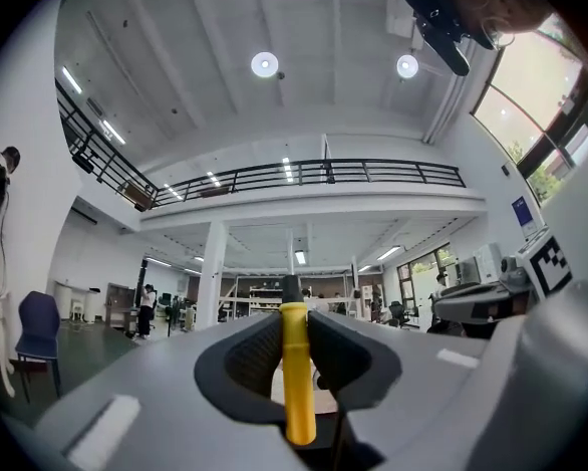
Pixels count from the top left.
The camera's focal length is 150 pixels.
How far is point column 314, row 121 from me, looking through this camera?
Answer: About 3.62 m.
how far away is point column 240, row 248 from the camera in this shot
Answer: That's 4.20 m.
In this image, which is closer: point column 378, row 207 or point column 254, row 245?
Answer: Point column 378, row 207.
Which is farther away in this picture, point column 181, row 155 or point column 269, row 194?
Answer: Point column 181, row 155 lies farther out.
